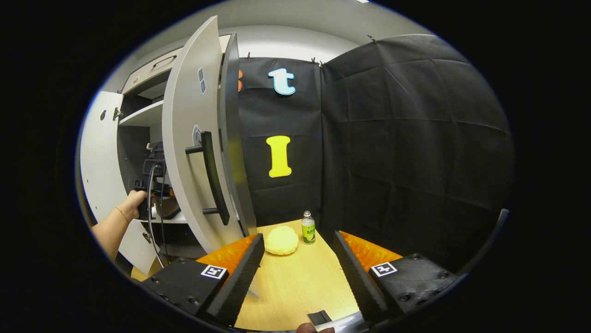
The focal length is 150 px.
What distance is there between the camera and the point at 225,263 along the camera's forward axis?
7.7cm

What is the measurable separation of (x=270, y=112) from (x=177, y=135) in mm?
958

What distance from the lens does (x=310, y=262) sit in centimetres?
57.4

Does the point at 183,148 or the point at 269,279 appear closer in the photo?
the point at 183,148

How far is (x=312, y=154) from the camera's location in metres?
1.176

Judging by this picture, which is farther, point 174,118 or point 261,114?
point 261,114

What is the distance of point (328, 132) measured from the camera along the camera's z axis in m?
1.092

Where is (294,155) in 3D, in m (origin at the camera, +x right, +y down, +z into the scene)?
(-0.015, -0.128, 1.122)

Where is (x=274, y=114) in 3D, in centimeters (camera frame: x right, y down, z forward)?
(-15.8, -45.2, 100.2)

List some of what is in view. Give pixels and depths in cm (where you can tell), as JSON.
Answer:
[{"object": "shoe cabinet", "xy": [138, 115]}, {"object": "wooden table", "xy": [296, 286]}, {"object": "small green-labelled bottle", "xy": [308, 228], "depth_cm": 68.3}]

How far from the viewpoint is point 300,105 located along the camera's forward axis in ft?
3.468

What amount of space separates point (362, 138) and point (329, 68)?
0.765 metres

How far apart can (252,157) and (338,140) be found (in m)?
0.620

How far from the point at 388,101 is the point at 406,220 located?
695 mm

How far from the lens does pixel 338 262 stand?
551 mm

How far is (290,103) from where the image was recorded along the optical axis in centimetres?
102.8

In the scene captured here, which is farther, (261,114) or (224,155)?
(261,114)

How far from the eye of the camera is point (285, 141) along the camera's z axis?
1075mm
